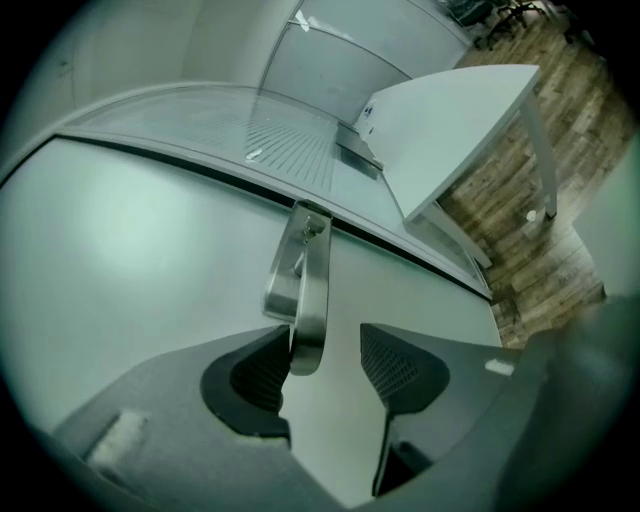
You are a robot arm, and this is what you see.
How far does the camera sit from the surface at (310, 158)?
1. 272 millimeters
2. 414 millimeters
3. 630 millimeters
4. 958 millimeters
2. 414 millimeters
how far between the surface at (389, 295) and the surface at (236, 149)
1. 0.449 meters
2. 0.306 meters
1. 0.449 meters
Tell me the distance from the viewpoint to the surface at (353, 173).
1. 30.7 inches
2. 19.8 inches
2. 19.8 inches
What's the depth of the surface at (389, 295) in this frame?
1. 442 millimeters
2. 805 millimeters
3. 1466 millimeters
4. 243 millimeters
4. 243 millimeters
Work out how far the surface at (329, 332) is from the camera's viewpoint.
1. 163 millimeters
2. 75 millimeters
1. 163 millimeters
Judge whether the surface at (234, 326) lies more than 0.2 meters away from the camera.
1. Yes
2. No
2. No
